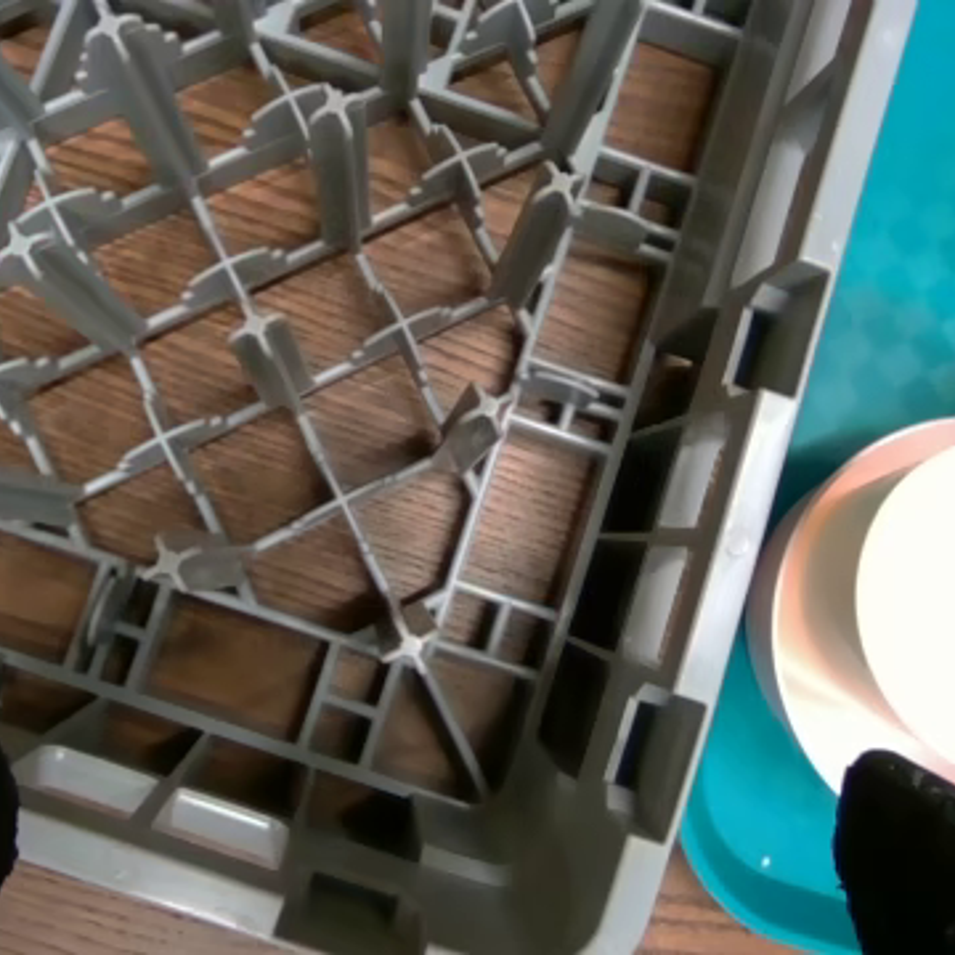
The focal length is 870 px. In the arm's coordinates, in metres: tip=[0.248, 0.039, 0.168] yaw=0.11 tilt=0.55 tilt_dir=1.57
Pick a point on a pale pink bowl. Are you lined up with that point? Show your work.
Pale pink bowl: pixel (807, 661)
Where the gripper would land: (386, 645)
Gap right in the picture ~ 0.112 m
Gap up in the picture ~ -0.001 m
Picture right, in the arm's axes = (cos(yaw), sin(yaw)) = (cos(0.11), sin(0.11)) = (0.994, 0.110)
Picture up, in the arm's axes = (-sin(yaw), cos(yaw)) = (-0.110, 0.994)
Move = gap right * picture right + gap up * picture up = 0.112 * (0.994, 0.110) + (-0.001) * (-0.110, 0.994) = (0.111, 0.011) m
Goal = tip + move = (0.248, 0.039) + (0.111, 0.011) = (0.359, 0.050) m
Distance to move = sqrt(0.111**2 + 0.011**2) = 0.112 m
Lined up (within 0.02 m)? 0.112 >= 0.02, so no
